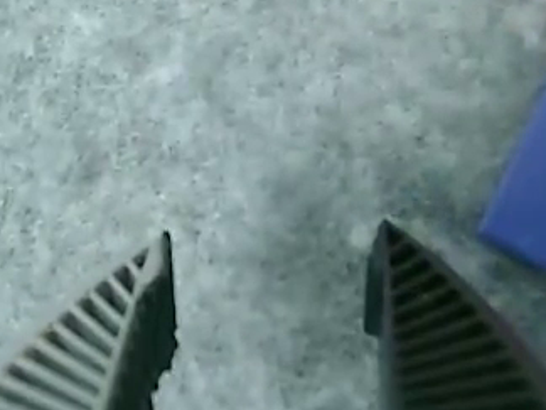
Q: I want to know how far point (405, 78) is from the camera.
A: 6.0 inches
Q: I want to know how far point (110, 29) is from the camera.
A: 6.4 inches
Q: I want to know how far point (503, 387) is from the camera.
A: 3.8 inches
Q: I want to know how far point (118, 189) is from the camera.
A: 6.3 inches
Q: I want to know how far point (150, 284) is from the camera.
A: 4.5 inches
Q: I want to know how far point (420, 368) is from the camera.
A: 3.9 inches
